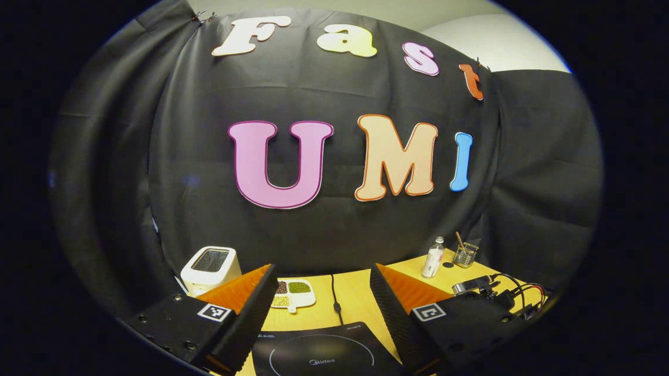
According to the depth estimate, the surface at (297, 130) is 0.488 m from the camera.
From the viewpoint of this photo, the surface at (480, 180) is 0.745 m away.
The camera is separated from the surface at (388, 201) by 0.604 m.
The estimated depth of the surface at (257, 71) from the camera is 0.442 m.
